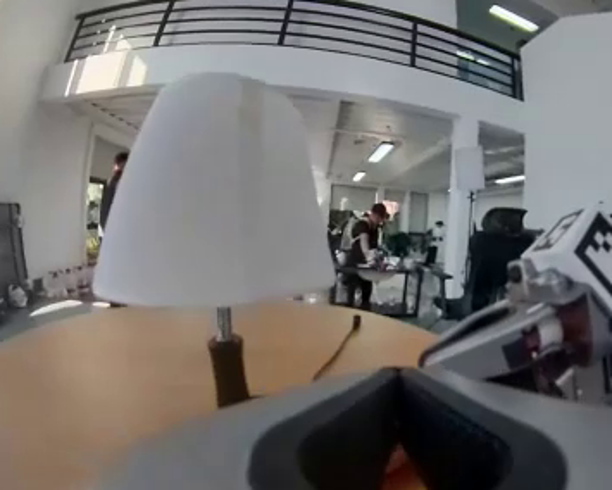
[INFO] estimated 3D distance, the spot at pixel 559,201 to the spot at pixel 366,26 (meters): 2.8
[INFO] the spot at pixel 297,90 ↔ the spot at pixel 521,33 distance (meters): 3.4
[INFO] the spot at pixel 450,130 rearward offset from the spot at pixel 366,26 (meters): 0.4
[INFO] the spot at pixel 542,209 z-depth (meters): 1.9
